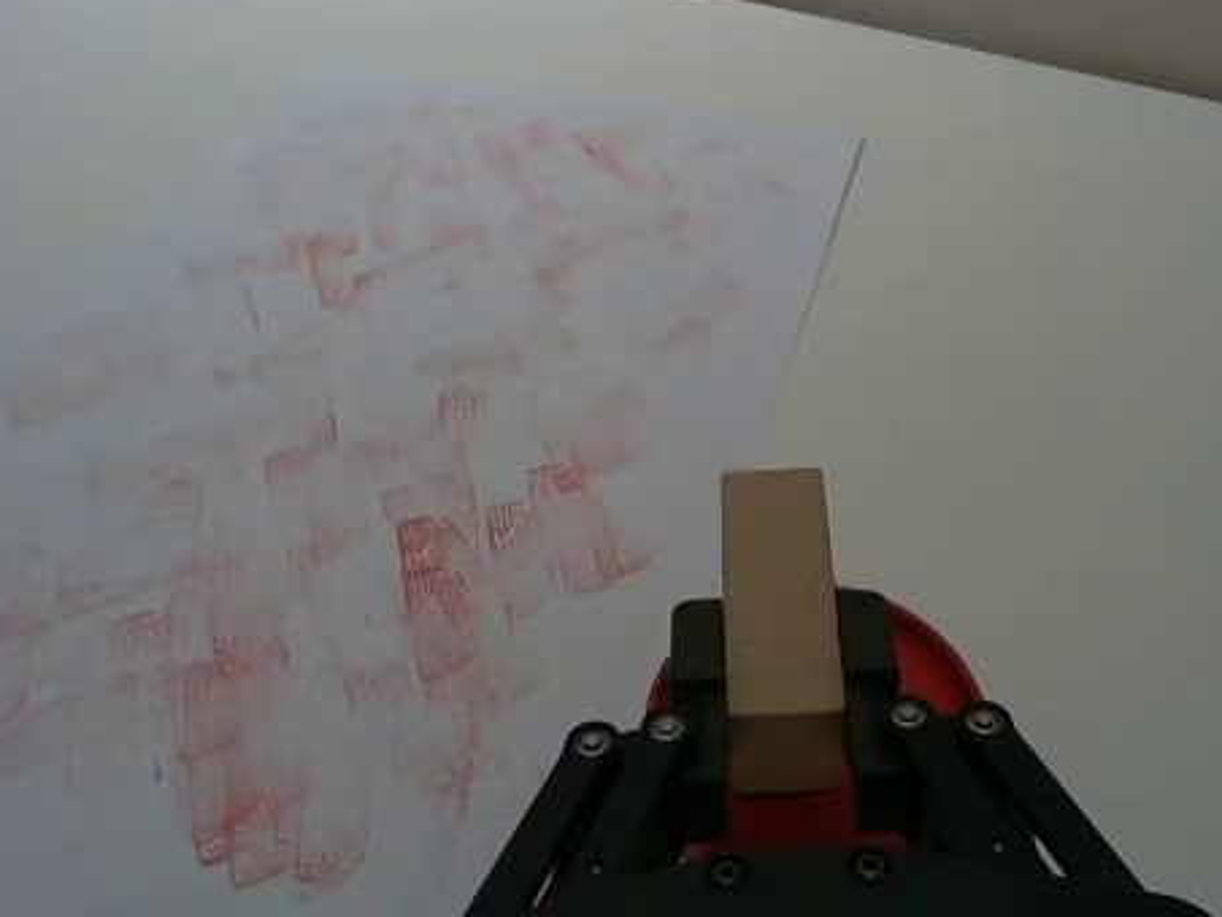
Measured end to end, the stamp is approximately 0.05 metres.
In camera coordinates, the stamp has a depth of 0.16 metres.
